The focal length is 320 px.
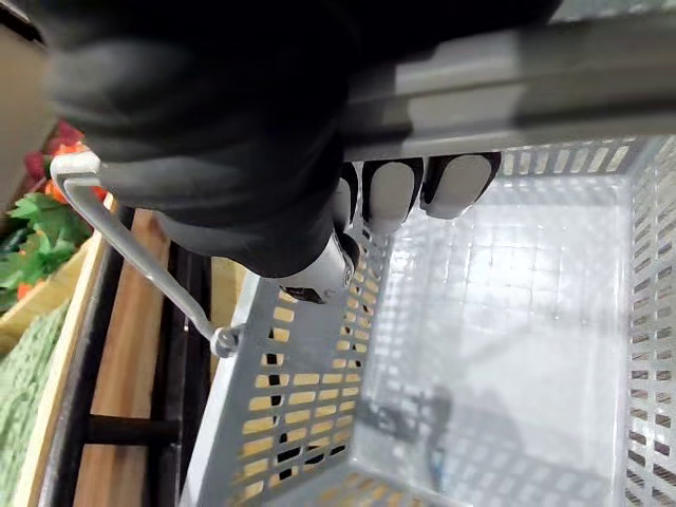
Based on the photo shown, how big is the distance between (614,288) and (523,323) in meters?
0.07

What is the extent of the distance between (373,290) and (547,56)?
29.4 cm

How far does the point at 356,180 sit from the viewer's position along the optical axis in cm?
10.1

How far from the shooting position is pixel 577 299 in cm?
27.5

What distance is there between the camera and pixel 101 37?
38mm

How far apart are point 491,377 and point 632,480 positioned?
11.0 centimetres

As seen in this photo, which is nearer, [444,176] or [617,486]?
[444,176]

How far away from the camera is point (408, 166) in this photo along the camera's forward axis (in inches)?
3.39

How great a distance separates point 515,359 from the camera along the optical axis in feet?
0.92

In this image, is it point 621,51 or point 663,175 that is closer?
point 621,51

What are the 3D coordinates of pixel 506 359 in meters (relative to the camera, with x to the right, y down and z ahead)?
(0.158, 0.084, 0.284)

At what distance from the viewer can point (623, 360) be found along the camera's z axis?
0.830 ft

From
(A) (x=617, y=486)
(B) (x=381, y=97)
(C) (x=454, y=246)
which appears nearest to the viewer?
(B) (x=381, y=97)

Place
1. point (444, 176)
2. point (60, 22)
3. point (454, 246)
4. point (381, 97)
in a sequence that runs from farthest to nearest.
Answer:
point (454, 246) → point (444, 176) → point (381, 97) → point (60, 22)

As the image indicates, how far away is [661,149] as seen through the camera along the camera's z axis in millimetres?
236

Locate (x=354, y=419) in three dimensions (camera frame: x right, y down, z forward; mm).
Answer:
(26, 156, 321)

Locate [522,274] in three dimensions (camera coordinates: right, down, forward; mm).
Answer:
(181, 8, 299)

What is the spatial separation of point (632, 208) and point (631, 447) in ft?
0.63

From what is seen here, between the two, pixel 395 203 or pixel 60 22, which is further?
pixel 395 203

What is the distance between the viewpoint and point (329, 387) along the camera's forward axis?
0.959ft

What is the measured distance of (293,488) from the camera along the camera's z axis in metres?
0.25

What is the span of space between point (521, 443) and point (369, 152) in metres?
0.30

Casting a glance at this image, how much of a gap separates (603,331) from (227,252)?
32.2 cm
